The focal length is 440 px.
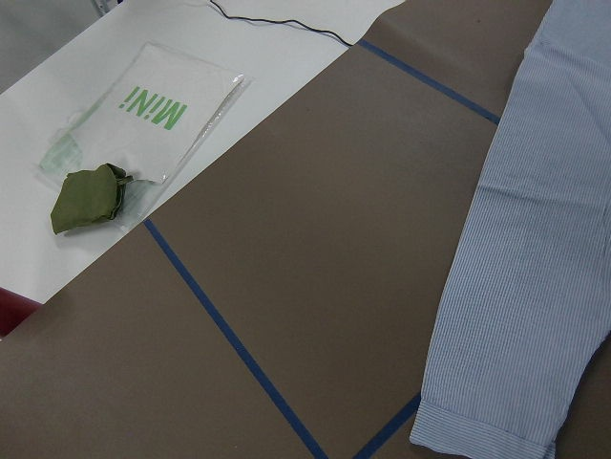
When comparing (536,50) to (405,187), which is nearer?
(405,187)

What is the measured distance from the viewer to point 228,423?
0.453 m

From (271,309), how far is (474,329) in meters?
0.213

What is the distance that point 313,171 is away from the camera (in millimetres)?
567

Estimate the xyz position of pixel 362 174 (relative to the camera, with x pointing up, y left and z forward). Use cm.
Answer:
(7.1, -6.9, 54.6)

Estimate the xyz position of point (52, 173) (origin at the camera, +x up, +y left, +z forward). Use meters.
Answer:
(0.111, 0.480, 0.840)

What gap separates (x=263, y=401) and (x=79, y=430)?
21.6 centimetres

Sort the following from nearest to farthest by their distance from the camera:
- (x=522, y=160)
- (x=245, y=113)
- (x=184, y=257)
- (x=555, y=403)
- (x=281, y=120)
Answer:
(x=555, y=403) → (x=522, y=160) → (x=184, y=257) → (x=281, y=120) → (x=245, y=113)

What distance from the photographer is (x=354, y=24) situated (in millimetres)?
826

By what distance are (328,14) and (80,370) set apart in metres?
0.738

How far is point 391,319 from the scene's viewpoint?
45.8cm

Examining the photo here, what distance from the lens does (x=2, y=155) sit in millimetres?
906

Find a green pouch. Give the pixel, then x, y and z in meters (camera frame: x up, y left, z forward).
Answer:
[91,196], at (0.059, 0.355, 0.733)

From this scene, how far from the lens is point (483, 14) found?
0.613 meters

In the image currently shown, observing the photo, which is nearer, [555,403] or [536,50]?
[555,403]

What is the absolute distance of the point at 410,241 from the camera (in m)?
0.491

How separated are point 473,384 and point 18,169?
896 mm

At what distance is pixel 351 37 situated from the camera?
0.813m

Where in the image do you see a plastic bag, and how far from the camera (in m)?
(163,106), 0.849 m
